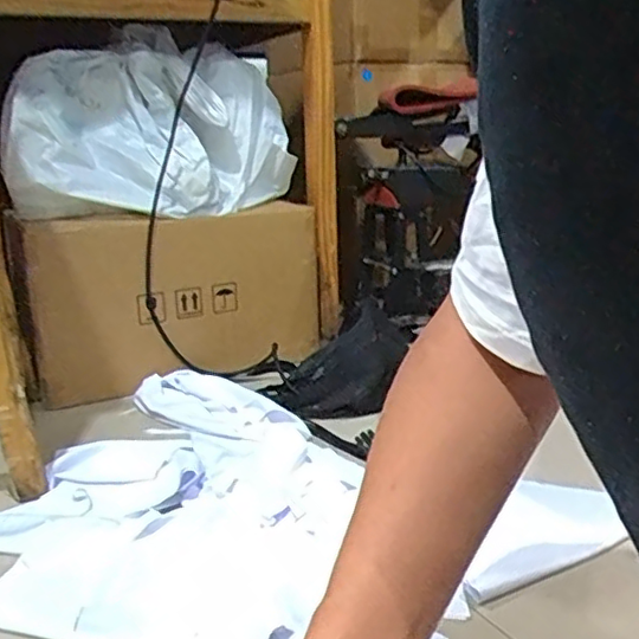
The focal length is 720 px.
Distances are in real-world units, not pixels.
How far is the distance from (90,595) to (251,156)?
71.7cm

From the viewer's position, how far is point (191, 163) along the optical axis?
0.996 m

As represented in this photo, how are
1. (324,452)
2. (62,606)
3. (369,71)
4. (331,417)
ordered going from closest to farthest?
1. (62,606)
2. (324,452)
3. (331,417)
4. (369,71)

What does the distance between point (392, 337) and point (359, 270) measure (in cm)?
36.6

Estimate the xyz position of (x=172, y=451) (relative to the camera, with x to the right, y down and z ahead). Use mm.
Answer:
(-163, 146, 795)

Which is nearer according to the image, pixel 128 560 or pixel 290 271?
pixel 128 560

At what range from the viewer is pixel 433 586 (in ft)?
1.155

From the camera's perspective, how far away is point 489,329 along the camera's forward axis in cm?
37.9

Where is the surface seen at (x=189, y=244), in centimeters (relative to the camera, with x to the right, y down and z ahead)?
(-18.0, -10.4, 99.9)

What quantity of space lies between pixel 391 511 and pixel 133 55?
86.5 cm

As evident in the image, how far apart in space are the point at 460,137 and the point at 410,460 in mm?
974

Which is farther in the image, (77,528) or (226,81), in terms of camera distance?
(226,81)

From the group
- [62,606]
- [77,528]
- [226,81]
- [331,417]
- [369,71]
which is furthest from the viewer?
[369,71]

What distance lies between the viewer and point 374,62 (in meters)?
1.385

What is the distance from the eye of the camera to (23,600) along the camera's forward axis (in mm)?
558

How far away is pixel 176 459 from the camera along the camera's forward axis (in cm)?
77.5

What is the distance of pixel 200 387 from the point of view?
3.151ft

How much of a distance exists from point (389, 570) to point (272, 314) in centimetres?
76.8

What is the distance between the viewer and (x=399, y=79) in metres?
1.419

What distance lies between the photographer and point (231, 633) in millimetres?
547

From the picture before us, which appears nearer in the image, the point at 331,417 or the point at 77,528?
the point at 77,528

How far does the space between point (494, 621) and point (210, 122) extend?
77.0 cm

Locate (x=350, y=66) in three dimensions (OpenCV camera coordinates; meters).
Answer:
(0.059, -0.474, 1.349)
